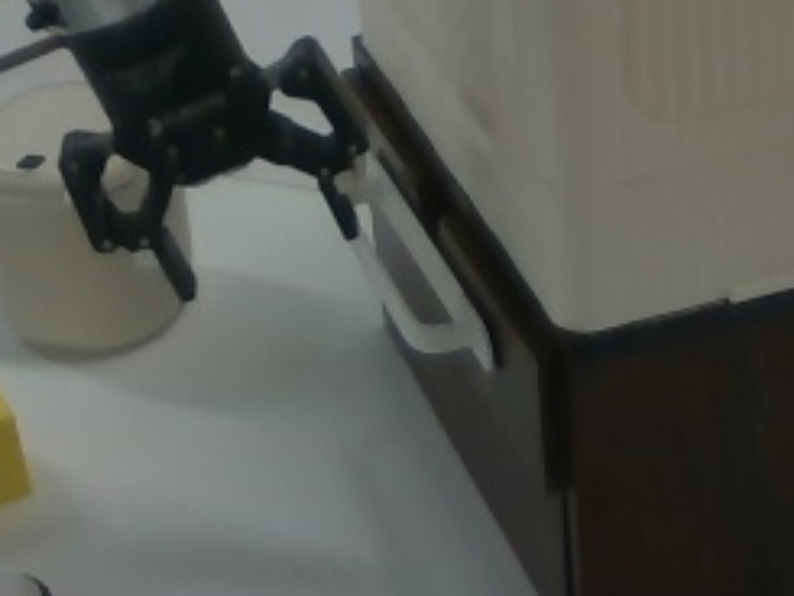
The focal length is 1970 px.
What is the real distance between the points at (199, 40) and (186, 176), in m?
0.083
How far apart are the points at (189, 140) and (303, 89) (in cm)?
6.2
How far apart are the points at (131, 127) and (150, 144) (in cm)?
1.3
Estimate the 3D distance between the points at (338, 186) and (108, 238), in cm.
11.8
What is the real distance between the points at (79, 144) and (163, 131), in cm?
4.6
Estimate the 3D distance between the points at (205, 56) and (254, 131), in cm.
5.2
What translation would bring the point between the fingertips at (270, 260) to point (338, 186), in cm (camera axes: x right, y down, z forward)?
3.4, -3.6, -3.2
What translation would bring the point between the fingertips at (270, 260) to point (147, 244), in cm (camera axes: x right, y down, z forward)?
-6.2, -0.8, -2.1
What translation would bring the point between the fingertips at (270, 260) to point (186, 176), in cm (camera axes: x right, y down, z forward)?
-4.2, -4.1, -3.9
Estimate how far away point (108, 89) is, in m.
0.921
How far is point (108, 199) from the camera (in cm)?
99.8
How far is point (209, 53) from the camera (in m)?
0.918
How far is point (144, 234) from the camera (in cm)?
98.6
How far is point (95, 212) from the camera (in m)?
0.979
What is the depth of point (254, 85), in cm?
94.3
